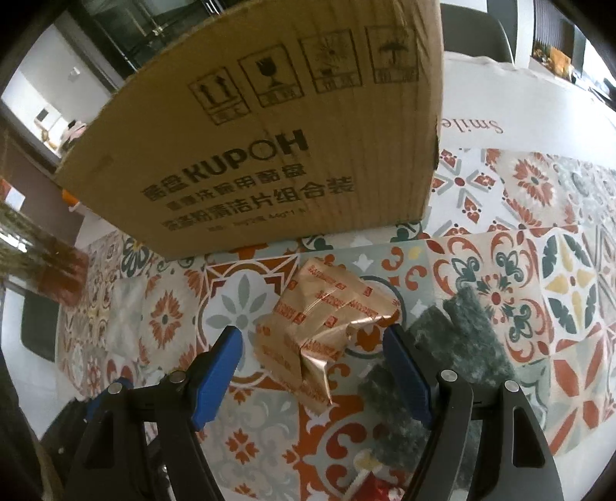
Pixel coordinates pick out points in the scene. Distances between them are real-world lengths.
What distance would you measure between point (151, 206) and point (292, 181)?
0.310ft

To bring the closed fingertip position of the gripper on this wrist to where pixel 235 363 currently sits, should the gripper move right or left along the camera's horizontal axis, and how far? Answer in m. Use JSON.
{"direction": "left", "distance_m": 0.037}

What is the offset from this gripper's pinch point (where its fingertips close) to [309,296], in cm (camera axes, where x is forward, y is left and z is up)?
(0.4, 0.2, 1.9)

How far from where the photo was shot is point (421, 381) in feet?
0.232

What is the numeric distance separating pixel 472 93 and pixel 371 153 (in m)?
0.275

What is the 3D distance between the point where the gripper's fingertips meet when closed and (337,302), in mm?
21

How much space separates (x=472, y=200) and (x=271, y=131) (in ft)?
0.521

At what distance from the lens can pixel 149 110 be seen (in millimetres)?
64

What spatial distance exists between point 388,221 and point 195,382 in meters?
0.144

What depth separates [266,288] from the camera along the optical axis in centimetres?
17.4

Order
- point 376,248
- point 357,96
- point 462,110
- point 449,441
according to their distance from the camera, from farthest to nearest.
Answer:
point 462,110 → point 376,248 → point 357,96 → point 449,441

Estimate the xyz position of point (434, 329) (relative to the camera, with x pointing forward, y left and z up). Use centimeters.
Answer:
(10.5, -6.2, -3.2)

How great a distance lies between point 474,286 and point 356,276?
0.083 metres

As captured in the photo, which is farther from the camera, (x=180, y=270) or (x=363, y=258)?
(x=180, y=270)

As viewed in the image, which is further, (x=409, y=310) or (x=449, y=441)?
(x=409, y=310)

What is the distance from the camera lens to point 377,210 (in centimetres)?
14.0

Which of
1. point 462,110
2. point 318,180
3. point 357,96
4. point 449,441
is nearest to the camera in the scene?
point 449,441

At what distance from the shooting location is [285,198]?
12.9cm

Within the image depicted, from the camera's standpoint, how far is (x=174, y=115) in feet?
0.230

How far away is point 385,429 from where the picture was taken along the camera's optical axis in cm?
11.6

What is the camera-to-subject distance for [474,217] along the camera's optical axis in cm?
14.7

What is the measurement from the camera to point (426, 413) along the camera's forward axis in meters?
0.062

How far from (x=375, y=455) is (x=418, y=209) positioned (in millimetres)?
154

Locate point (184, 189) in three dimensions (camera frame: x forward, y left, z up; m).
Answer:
(0.115, 0.071, 0.042)

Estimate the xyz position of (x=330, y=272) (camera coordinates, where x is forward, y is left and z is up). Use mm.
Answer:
(151, -12, -5)

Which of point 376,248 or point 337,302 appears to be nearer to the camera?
point 337,302

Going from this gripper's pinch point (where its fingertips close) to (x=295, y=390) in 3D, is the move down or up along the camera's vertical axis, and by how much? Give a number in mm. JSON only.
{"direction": "down", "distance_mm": 37}
